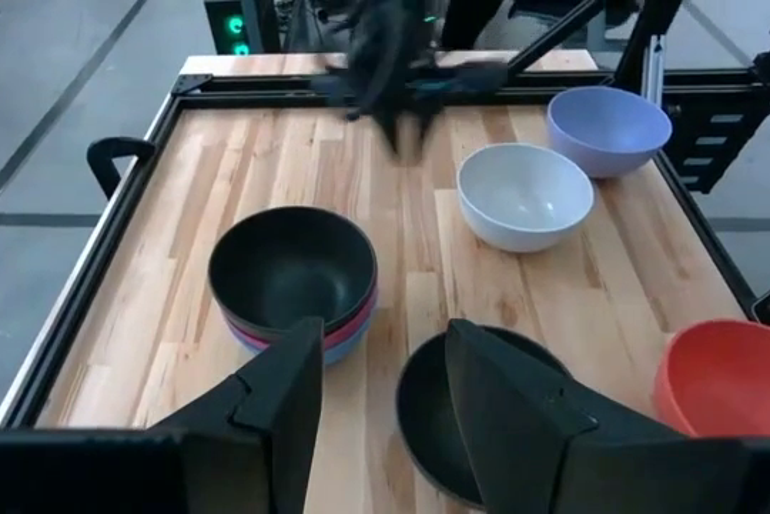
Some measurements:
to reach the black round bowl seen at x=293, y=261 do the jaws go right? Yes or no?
No.
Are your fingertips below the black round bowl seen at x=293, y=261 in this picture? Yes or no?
Yes.
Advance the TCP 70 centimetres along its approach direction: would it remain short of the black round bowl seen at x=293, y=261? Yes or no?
No.
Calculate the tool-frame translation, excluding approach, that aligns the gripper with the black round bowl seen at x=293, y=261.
7.3 centimetres to the left / 11.3 centimetres down.
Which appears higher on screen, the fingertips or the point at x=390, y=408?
The fingertips.
